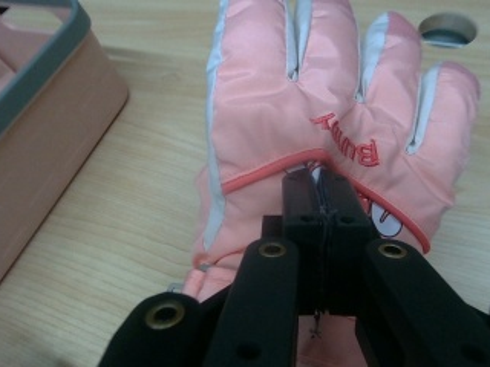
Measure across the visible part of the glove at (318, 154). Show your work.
Real size ≈ 10.1 cm
Edge pixels: (208, 143), (463, 169)
Apparent size = √((463 - 208)² + (169 - 143)²) = 256 px
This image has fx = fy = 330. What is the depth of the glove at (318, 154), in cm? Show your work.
Distance = focal length × real size / apparent size = 330 × 10.1 / 256 = 13.0 cm
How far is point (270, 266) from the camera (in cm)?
6.7
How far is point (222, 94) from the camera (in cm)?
11.6
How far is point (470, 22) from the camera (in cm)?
30.4
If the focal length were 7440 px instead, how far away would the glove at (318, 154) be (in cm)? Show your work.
Distance = focal length × real size / apparent size = 7440 × 10.1 / 256 = 293.5 cm
